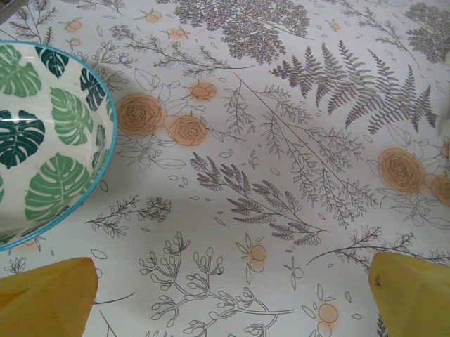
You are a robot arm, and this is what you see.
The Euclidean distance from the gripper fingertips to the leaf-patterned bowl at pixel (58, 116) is 16.7 cm.
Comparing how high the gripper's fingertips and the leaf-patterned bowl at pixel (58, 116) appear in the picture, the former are lower.
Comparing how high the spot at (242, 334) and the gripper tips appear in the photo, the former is lower.
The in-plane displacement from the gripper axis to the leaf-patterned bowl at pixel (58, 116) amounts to 11.9 cm to the left and 2.3 cm up.
